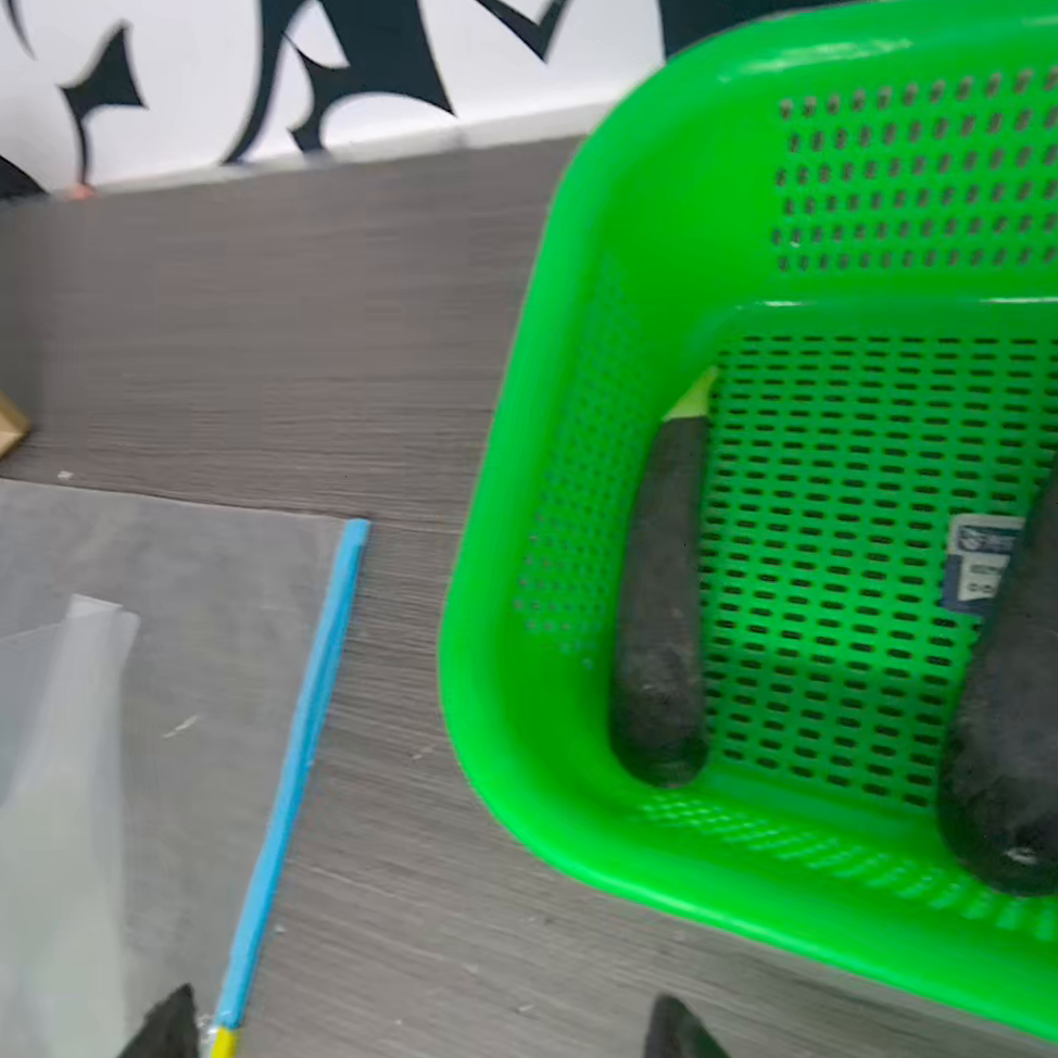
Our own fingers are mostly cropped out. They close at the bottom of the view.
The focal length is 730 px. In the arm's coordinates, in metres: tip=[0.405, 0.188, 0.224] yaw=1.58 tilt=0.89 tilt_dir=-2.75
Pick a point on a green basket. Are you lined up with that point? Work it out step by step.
Green basket: pixel (565, 430)
Going straight down, the gripper lands at: (664, 945)
Offset right in the image ≈ -0.007 m
Offset up in the image ≈ 0.156 m
Image right, in the arm's axes = (cos(yaw), sin(yaw)) = (cos(1.58), sin(1.58)) = (-0.009, 1.000)
Image up, in the arm's axes = (-sin(yaw), cos(yaw)) = (-1.000, -0.009)
Move = offset right · image right + offset up · image up = -0.007 · (-0.009, 1.000) + 0.156 · (-1.000, -0.009) = (-0.156, -0.008) m
New position = tip + move = (0.405, 0.188) + (-0.156, -0.008) = (0.249, 0.180) m
Distance to move = √((-0.156)² + (-0.008)²) = 0.156 m
Lined up (within 0.02 m)? 0.156 ≥ 0.02, so no
